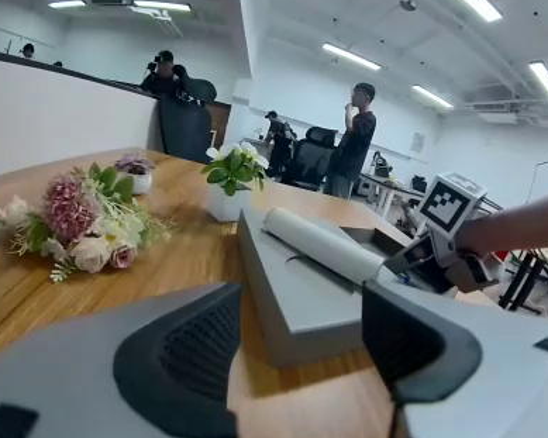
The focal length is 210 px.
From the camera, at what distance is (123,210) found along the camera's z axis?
0.22m

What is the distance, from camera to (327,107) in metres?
4.33

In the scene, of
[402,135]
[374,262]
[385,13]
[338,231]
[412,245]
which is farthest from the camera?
[402,135]

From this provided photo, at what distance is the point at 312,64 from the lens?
13.000 ft

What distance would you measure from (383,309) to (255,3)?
3291 millimetres

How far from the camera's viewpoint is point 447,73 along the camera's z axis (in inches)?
117.36

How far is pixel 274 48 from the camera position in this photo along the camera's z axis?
12.548 ft

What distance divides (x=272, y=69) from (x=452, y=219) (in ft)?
16.52

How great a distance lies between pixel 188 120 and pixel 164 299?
3.729 ft

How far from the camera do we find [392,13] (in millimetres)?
2061

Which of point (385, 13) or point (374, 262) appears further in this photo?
point (385, 13)

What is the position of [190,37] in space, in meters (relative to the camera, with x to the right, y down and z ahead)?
(-1.999, -3.939, 3.609)

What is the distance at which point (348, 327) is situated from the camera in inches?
6.82

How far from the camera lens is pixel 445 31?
73.58 inches

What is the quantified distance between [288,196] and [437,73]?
205.93 inches

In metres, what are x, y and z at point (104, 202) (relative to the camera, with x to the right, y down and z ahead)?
(-0.185, -0.012, 0.206)

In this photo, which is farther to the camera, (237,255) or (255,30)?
(255,30)

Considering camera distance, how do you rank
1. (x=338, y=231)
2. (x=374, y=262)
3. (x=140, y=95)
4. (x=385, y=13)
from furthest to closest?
1. (x=385, y=13)
2. (x=140, y=95)
3. (x=338, y=231)
4. (x=374, y=262)

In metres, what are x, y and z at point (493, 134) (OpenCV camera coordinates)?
(4.916, -1.710, 3.068)

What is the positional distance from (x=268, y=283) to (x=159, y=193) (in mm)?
339

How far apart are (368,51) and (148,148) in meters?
4.84

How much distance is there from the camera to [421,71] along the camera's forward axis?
131.00 inches
